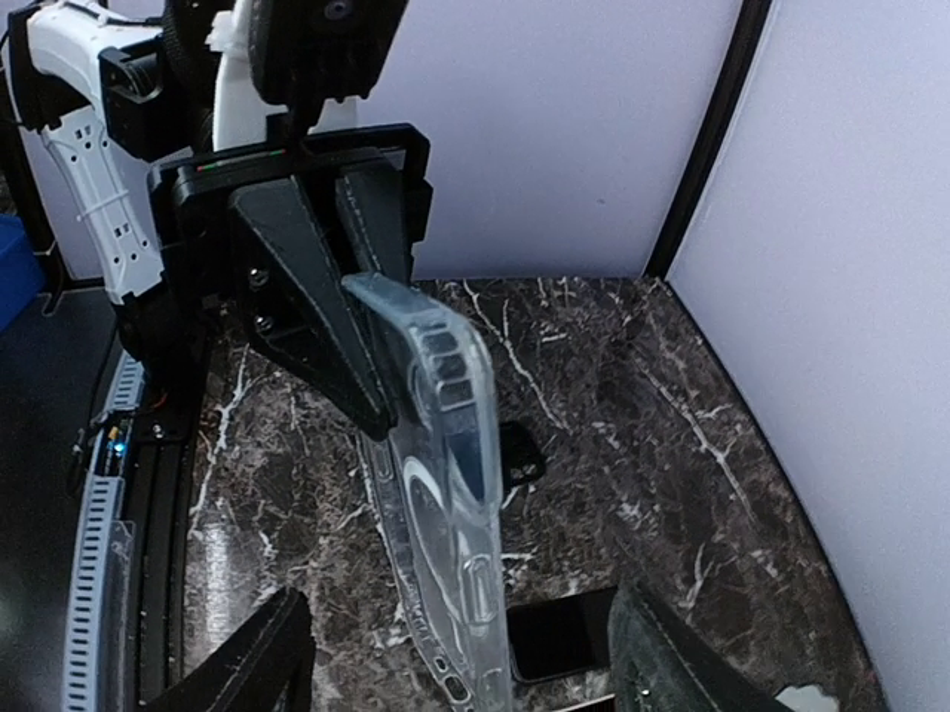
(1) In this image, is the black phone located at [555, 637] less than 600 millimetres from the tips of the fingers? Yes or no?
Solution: yes
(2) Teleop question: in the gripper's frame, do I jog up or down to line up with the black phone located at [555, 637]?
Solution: down
